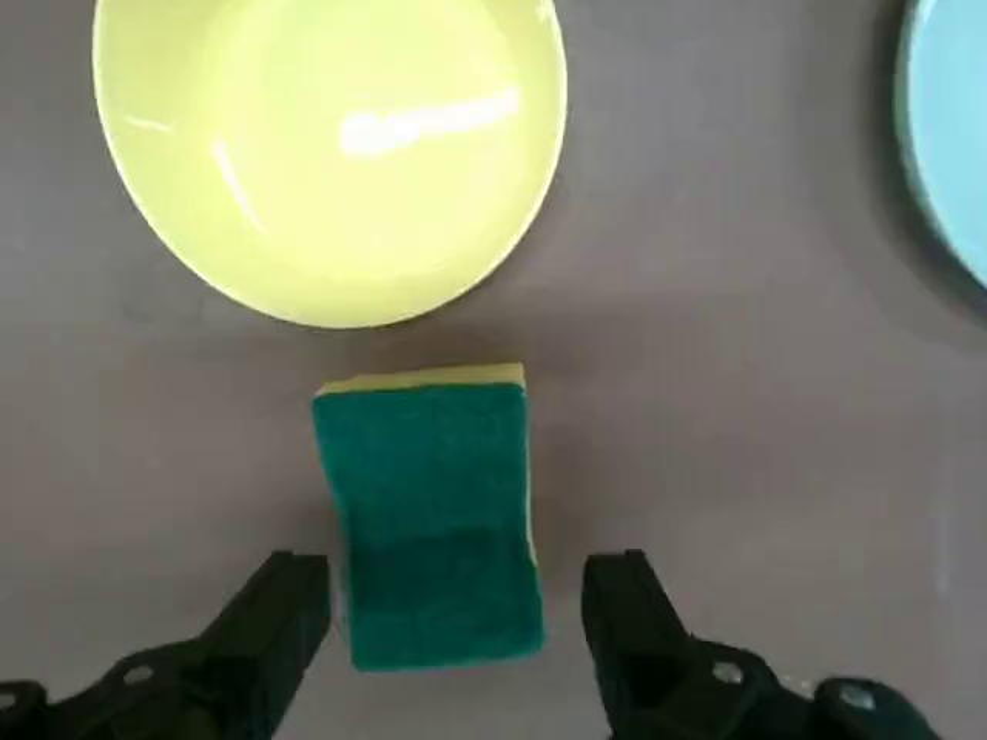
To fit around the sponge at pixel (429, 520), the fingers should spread 6 cm.
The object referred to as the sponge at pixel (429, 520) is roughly 10 cm long.
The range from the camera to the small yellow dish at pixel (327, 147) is 19 cm.
